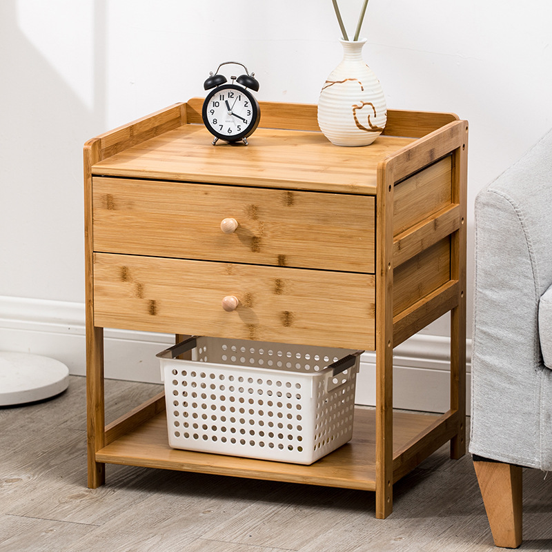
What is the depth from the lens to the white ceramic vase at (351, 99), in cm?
321.7
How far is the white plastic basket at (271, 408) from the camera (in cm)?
317.4
